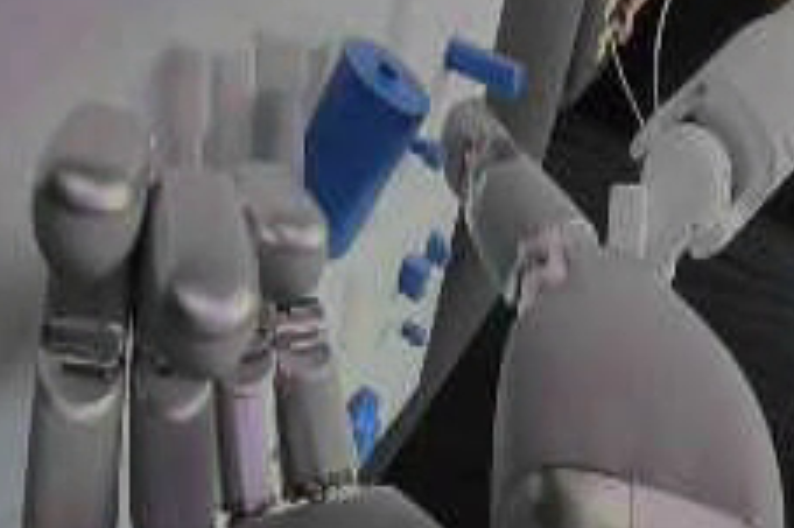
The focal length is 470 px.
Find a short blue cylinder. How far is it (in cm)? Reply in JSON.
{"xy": [365, 138], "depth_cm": 15.5}
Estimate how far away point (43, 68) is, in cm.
9.2
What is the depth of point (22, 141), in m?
0.093
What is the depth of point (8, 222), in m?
0.095
